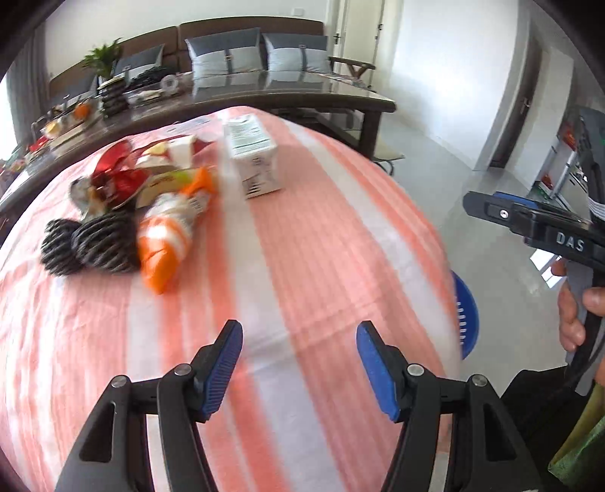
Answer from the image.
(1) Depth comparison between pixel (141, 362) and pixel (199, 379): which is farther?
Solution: pixel (141, 362)
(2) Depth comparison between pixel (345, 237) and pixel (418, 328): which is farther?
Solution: pixel (345, 237)
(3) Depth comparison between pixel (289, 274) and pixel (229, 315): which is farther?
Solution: pixel (289, 274)
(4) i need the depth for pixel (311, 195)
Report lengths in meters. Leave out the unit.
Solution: 0.209
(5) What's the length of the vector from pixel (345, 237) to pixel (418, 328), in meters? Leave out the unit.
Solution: 0.087
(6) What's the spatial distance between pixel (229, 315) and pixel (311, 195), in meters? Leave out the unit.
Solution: 0.131
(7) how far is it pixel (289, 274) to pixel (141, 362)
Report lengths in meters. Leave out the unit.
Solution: 0.114
